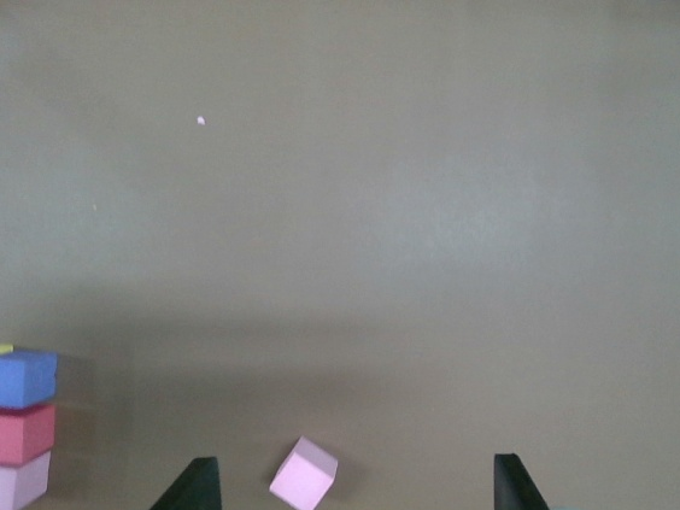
Find the pink cube seen at x=304, y=479 in the image. Is the blue cube seen at x=28, y=373 to the right or left of it?
Answer:
Left
In image coordinates, must the pink cube seen at x=304, y=479 move up or down to reach the blue cube seen at x=28, y=373?
Answer:
Up
Is the pink cube seen at x=304, y=479 less broad than 90 mm? Reply YES or NO.
Answer:
YES
